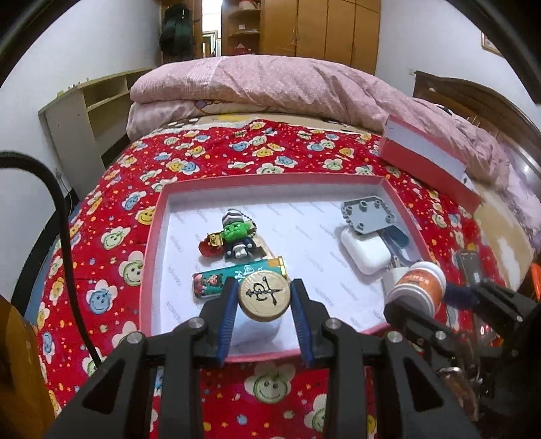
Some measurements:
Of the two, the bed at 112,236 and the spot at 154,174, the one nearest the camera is the bed at 112,236.
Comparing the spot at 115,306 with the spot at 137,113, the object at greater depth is the spot at 137,113.
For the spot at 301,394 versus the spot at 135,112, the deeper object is the spot at 135,112.
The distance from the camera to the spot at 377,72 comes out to 76.3 inches.
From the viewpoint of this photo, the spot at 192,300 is 6.6 inches away.
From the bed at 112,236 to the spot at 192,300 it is 5.1 inches.
